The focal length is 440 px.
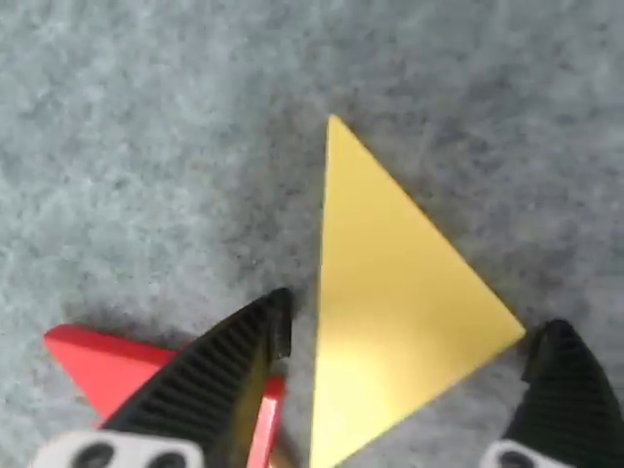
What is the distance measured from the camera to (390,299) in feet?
0.354

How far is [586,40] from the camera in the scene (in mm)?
92

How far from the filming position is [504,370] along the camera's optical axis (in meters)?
0.113

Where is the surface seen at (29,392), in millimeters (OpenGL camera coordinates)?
(-89, -48, -133)

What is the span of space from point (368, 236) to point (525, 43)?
2.09 inches

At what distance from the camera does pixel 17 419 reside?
0.137 m

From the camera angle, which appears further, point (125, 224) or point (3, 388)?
point (3, 388)

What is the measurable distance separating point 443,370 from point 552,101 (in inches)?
2.66

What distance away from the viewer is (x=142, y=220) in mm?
113

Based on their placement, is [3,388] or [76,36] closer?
[76,36]

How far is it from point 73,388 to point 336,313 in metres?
0.085

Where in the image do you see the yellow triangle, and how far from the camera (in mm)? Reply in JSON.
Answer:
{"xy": [391, 292], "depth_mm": 108}

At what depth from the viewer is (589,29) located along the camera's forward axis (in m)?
0.092

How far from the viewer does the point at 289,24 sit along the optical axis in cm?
9.6

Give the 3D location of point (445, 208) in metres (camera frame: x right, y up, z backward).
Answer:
(0.030, 0.006, -0.106)

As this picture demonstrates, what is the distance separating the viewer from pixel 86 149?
0.110 m

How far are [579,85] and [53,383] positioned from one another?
0.160 meters

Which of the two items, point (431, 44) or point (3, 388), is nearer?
point (431, 44)
